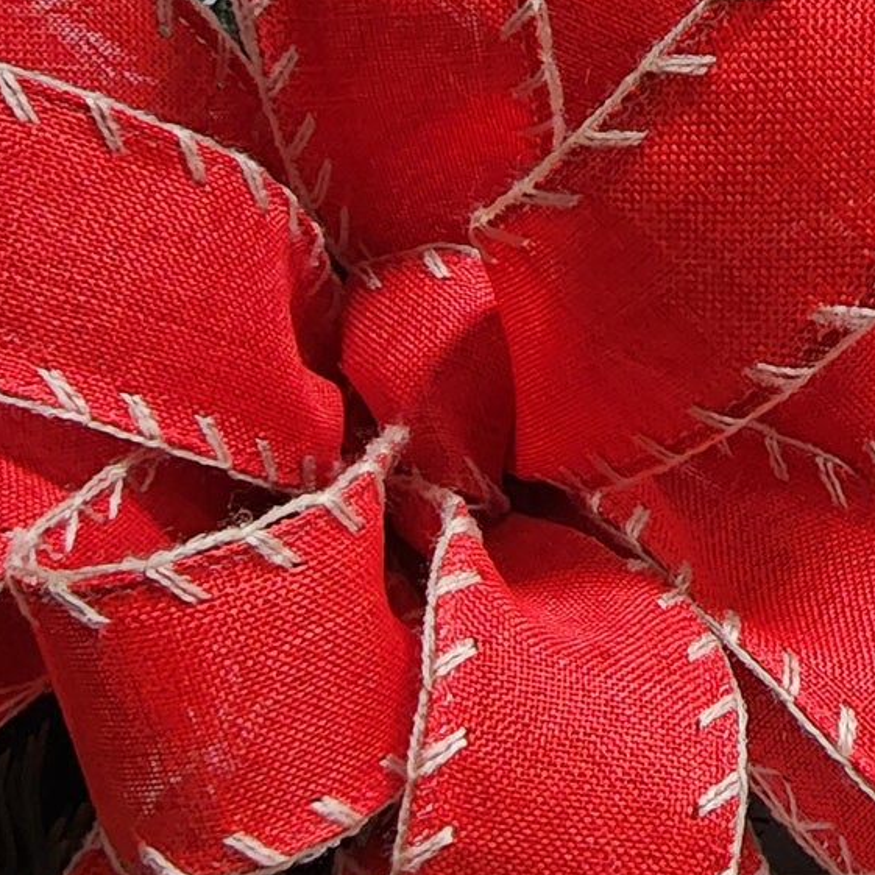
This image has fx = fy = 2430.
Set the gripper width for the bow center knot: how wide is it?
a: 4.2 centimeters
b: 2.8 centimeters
b
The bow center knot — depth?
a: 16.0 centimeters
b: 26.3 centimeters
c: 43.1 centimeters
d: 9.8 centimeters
c
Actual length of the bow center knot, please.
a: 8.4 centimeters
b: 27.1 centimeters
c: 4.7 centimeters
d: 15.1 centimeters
c
